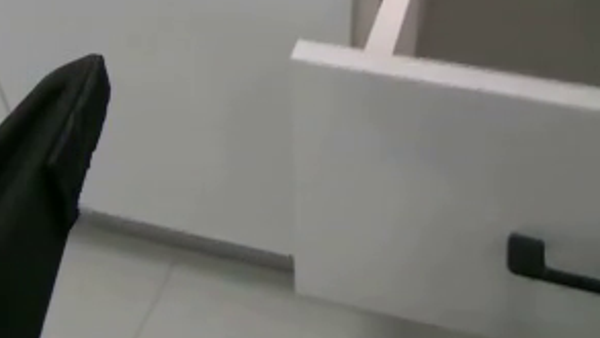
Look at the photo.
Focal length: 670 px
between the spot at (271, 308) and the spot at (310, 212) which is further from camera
spot at (271, 308)
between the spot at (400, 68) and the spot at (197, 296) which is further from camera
spot at (197, 296)
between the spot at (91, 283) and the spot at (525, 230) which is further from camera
spot at (91, 283)
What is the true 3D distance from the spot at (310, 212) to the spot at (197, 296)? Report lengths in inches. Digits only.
17.4
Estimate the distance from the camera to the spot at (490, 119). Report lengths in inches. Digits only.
12.8
